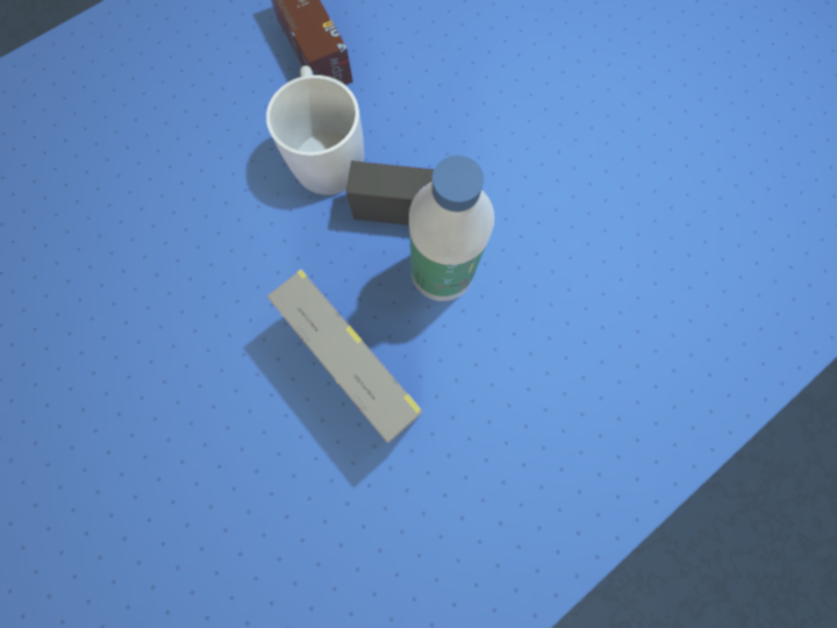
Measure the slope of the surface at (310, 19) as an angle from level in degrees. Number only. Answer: 0
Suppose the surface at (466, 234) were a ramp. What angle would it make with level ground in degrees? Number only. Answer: 63
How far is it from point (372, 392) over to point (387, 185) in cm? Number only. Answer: 18
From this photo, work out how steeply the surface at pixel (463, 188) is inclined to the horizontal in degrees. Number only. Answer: 0
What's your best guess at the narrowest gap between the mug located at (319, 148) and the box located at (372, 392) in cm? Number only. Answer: 10
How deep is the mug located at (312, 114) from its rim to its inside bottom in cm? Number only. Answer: 7
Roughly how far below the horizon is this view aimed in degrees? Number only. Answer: 76
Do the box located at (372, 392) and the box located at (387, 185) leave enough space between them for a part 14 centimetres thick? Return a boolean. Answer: False
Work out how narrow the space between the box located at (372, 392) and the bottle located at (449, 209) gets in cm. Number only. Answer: 7
